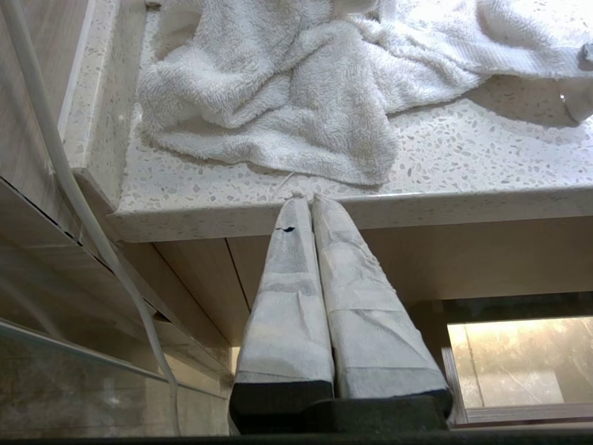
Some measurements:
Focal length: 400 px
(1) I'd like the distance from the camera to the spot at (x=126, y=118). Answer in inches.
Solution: 8.8
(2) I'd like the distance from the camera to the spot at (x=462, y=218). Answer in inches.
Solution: 9.6
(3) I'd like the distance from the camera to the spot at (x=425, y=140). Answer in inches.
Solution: 9.2
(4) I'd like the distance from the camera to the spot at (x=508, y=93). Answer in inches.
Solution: 9.6
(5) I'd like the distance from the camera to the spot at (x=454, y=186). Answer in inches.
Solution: 8.7
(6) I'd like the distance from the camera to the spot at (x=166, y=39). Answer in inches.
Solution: 9.3
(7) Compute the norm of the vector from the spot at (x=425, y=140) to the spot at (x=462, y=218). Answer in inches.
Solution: 2.0
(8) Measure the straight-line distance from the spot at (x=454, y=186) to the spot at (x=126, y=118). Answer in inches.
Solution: 7.4
